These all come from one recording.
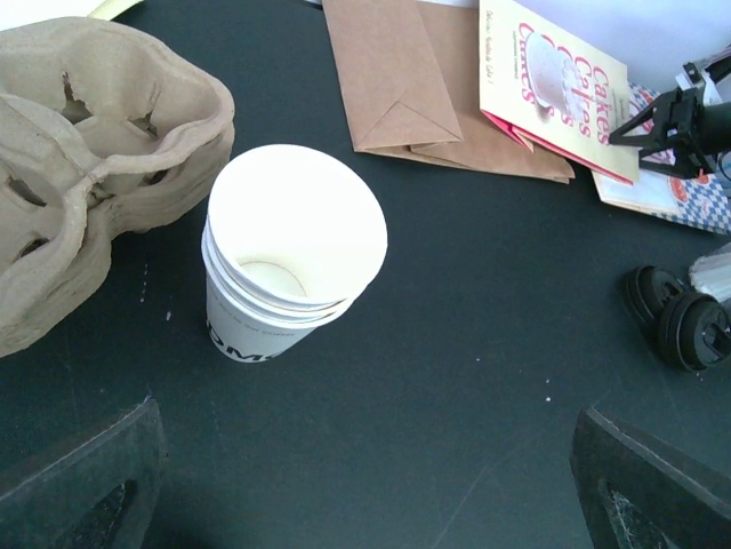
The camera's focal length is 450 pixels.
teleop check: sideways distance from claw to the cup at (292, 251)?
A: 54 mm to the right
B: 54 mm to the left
B
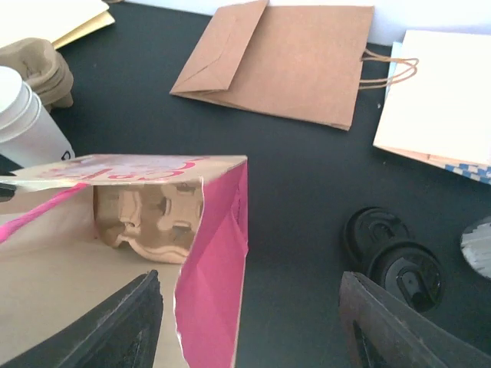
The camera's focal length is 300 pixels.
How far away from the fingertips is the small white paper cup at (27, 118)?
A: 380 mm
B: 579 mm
A
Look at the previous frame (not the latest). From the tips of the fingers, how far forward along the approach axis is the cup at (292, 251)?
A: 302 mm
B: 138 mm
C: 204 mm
C
